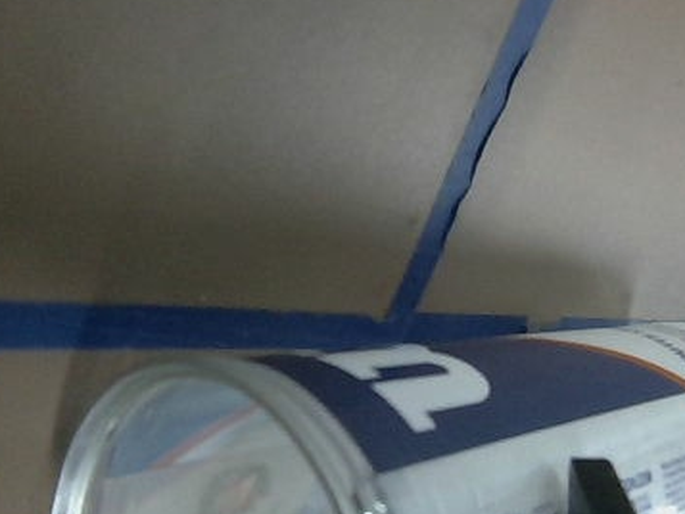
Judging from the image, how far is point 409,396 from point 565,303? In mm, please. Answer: about 122 millimetres
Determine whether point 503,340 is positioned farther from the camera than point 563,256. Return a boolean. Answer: false
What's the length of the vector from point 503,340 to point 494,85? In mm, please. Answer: about 59 millimetres
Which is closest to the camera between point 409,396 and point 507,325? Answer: point 409,396
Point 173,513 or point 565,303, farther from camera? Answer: point 565,303
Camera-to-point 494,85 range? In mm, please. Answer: about 205 millimetres
